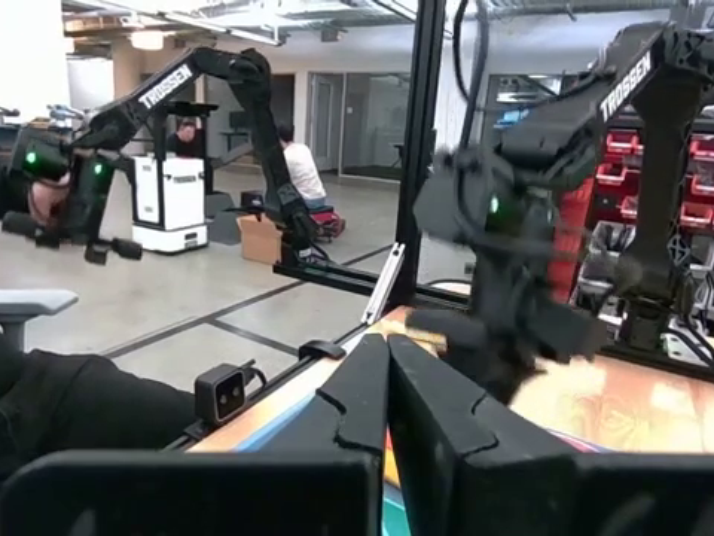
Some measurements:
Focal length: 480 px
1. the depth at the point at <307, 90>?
185.6 inches
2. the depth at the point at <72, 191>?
22.2 inches
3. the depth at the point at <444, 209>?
14.5 inches
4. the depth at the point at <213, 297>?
106.1 inches
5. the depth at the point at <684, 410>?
21.4 inches
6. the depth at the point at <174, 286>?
110.2 inches
